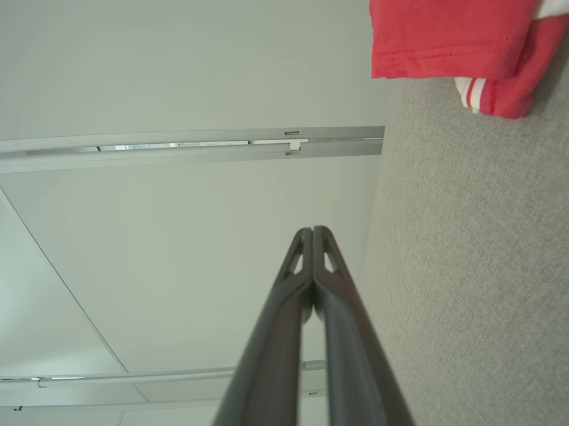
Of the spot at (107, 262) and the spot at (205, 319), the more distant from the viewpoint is the spot at (205, 319).
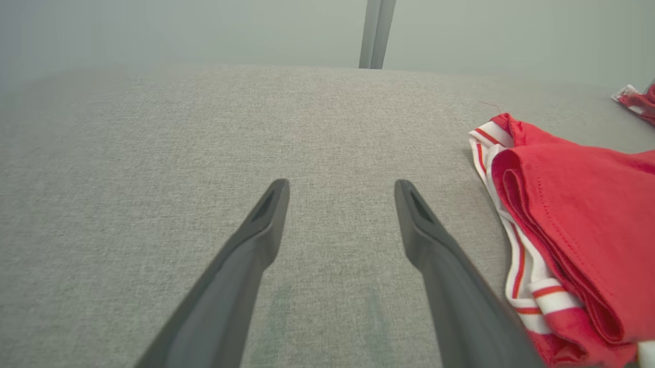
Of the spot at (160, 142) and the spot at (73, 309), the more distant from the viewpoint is the spot at (160, 142).
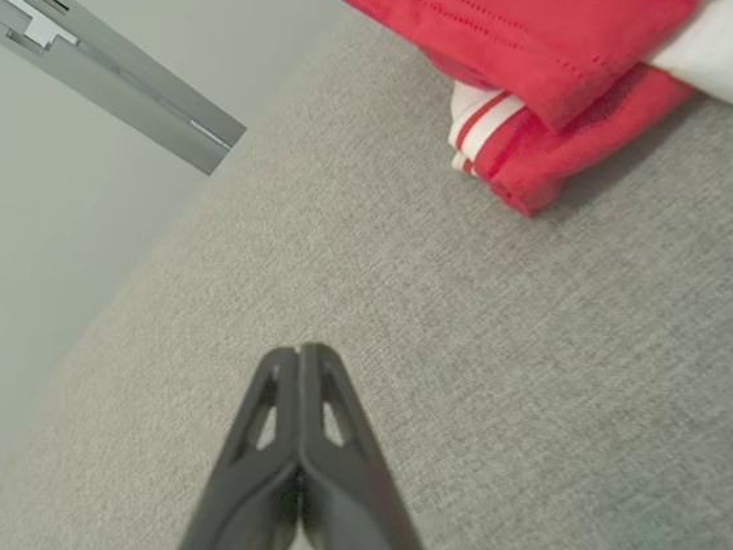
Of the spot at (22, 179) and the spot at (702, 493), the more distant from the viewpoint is the spot at (22, 179).
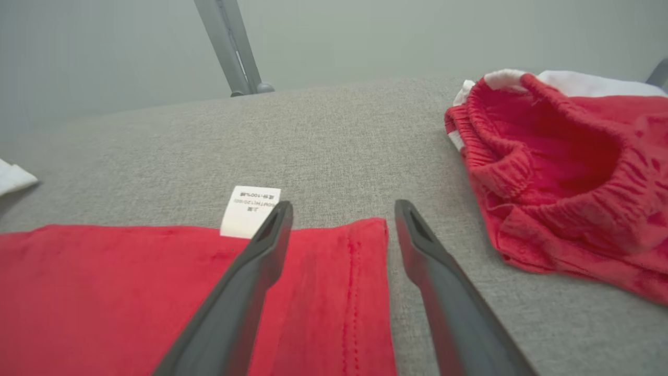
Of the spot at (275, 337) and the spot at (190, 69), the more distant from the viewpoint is the spot at (190, 69).
